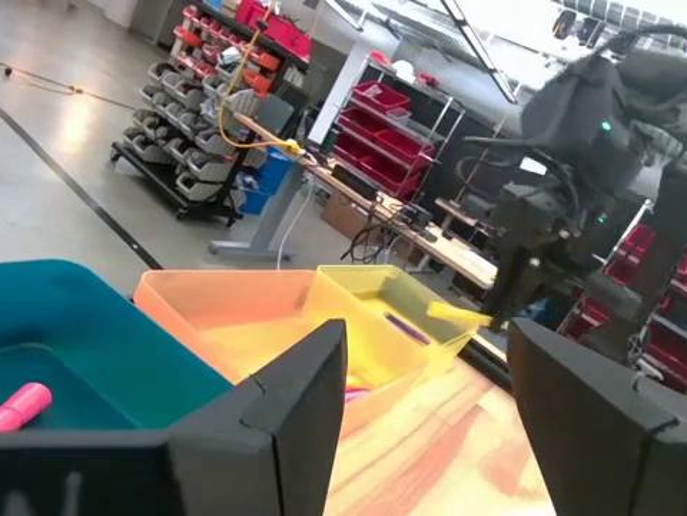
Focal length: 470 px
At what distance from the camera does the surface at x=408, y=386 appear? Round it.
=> approximately 52 centimeters
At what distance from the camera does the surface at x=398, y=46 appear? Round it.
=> approximately 549 centimeters
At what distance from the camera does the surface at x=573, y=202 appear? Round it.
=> approximately 37 centimeters
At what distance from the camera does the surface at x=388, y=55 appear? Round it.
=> approximately 550 centimeters
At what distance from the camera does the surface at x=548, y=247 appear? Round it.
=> approximately 39 centimeters
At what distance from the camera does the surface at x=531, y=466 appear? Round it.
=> approximately 54 centimeters
